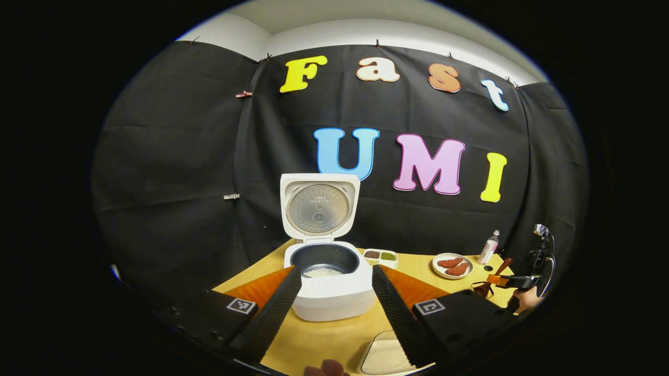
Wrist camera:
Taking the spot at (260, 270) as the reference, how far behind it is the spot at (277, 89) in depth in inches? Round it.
About 10 inches
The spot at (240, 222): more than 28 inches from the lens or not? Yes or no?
Yes
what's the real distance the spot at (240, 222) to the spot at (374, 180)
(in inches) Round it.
About 34 inches
